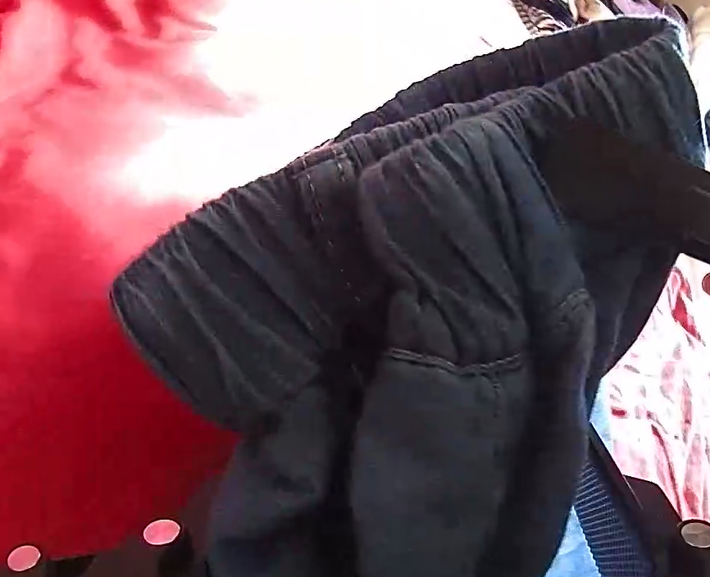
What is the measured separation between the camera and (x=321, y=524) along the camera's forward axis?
0.09 meters

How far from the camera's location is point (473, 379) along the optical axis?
8.5 centimetres

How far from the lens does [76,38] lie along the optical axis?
0.22 metres

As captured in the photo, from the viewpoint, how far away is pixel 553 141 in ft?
0.29

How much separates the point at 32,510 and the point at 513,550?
130 mm

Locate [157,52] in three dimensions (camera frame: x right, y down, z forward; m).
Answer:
(-0.113, -0.129, 0.244)

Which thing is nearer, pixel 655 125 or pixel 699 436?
pixel 655 125

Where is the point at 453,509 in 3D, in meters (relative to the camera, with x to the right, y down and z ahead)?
(0.017, 0.039, 0.083)

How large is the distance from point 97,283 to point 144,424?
5.2 cm

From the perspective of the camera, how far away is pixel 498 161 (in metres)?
0.09

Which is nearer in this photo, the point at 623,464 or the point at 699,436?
the point at 623,464

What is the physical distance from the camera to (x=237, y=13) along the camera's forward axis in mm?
289

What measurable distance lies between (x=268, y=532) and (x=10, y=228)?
5.64 inches

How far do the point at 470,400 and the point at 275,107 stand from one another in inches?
9.24

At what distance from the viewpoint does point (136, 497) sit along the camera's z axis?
0.13 meters

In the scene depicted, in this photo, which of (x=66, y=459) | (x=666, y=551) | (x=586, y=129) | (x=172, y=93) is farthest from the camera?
(x=172, y=93)

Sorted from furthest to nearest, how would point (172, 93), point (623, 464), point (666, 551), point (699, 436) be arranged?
point (699, 436) → point (623, 464) → point (172, 93) → point (666, 551)

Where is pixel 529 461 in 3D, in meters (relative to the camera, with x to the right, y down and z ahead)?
(0.032, 0.032, 0.086)

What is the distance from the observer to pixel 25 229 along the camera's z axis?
0.508 feet

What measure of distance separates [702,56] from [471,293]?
2.25m

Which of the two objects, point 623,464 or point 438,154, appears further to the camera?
point 623,464

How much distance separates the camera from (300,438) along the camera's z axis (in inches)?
3.64

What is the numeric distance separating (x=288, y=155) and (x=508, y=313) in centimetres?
19.7
